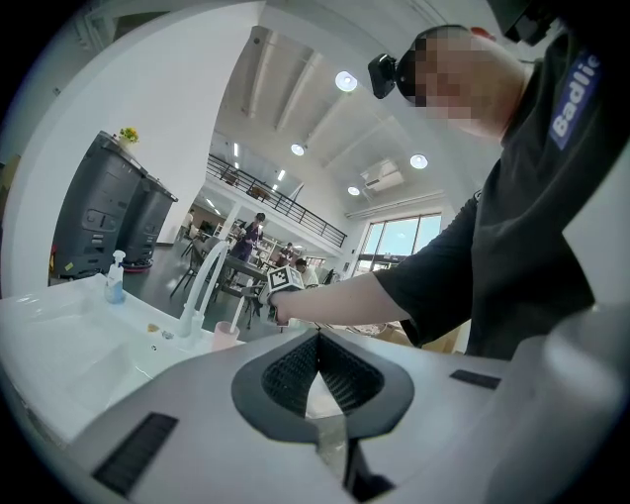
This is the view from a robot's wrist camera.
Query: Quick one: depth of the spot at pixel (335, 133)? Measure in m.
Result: Approximately 4.679 metres.
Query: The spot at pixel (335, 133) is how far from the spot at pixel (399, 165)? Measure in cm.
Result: 261.8 centimetres
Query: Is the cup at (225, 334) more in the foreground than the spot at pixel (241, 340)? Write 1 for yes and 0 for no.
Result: 1
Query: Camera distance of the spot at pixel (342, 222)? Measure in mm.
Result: That's 7468 millimetres.
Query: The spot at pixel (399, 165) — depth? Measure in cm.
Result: The spot at pixel (399, 165) sits about 455.7 centimetres away.
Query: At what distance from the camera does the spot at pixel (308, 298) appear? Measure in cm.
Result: That's 35.2 centimetres.
